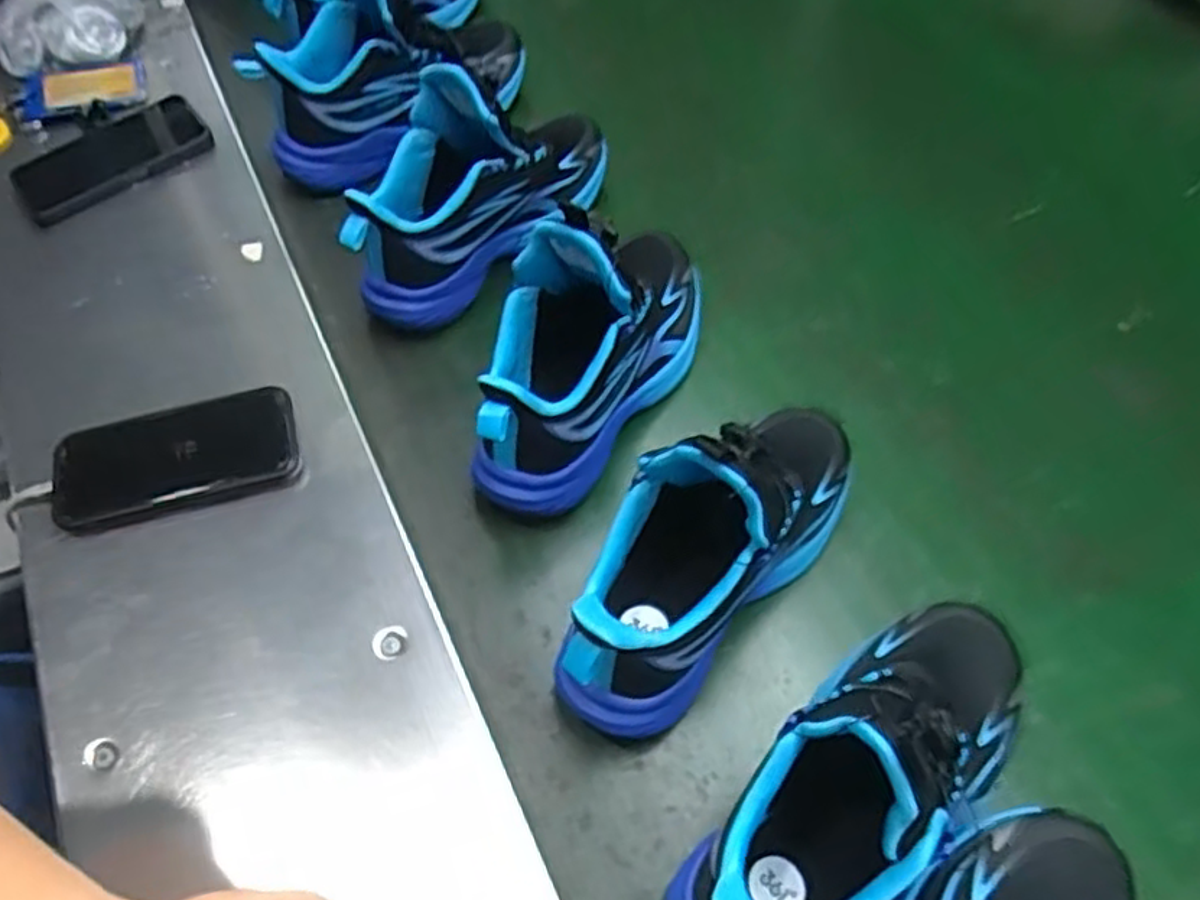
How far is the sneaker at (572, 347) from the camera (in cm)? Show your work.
Opposite edges: (603, 227), (519, 519)
Physical size across the line of sight ≈ 19.2 cm
Size in pixels = √((603 - 519)² + (519 - 227)²) = 304 px
Focal length ≈ 870 px
Depth = focal length × physical size / size in pixels = 870 × 19.2 / 304 = 54.9 cm
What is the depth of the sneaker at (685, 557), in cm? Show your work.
Opposite edges: (814, 409), (561, 707)
Physical size across the line of sight ≈ 20.9 cm
Size in pixels = √((814 - 561)² + (707 - 409)²) = 391 px
Depth = focal length × physical size / size in pixels = 870 × 20.9 / 391 = 46.5 cm
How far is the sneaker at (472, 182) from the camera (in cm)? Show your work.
Opposite edges: (566, 116), (425, 333)
Physical size across the line of sight ≈ 18.9 cm
Size in pixels = √((566 - 425)² + (333 - 116)²) = 259 px
Depth = focal length × physical size / size in pixels = 870 × 18.9 / 259 = 63.5 cm
